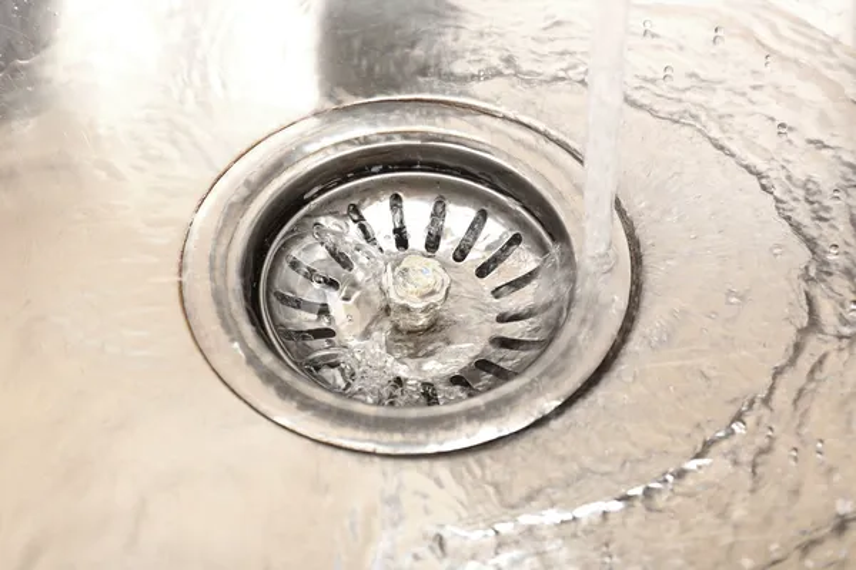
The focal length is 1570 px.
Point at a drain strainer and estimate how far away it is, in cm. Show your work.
Pixel: (401, 278)
Opposite edges: (183, 274), (628, 282)
Apparent size = √((628 − 183)² + (282 − 274)²) = 445 px
Physical size ≈ 11.3 cm
Depth = focal length × physical size / apparent size = 1570 × 11.3 / 445 = 39.9 cm
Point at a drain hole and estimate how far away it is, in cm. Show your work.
Pixel: (517, 344)
Opposite edges: (491, 342), (545, 345)
Apparent size = √((545 − 491)² + (345 − 342)²) = 54 px
Physical size ≈ 1.4 cm
Depth = focal length × physical size / apparent size = 1570 × 1.4 / 54 = 40.7 cm
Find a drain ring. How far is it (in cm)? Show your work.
Pixel: (348, 163)
Opposite edges: (181, 270), (627, 261)
Apparent size = √((627 − 181)² + (270 − 261)²) = 446 px
Physical size ≈ 11.0 cm
Depth = focal length × physical size / apparent size = 1570 × 11.0 / 446 = 38.7 cm
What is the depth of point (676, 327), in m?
0.370
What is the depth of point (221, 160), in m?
0.402
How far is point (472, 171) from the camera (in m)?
0.408
